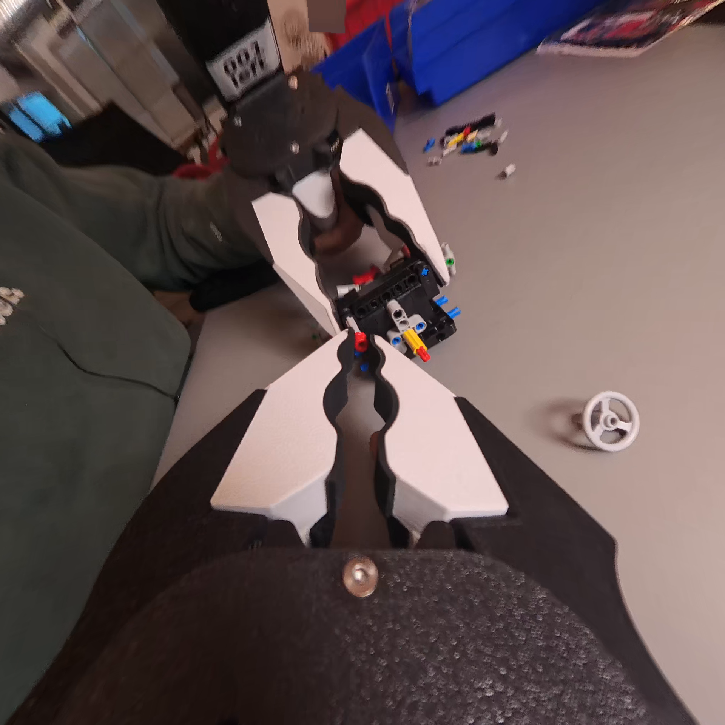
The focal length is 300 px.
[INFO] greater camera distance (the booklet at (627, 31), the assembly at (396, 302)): the booklet
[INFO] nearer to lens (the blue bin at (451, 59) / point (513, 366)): point (513, 366)
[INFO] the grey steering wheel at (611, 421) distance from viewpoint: 129 mm
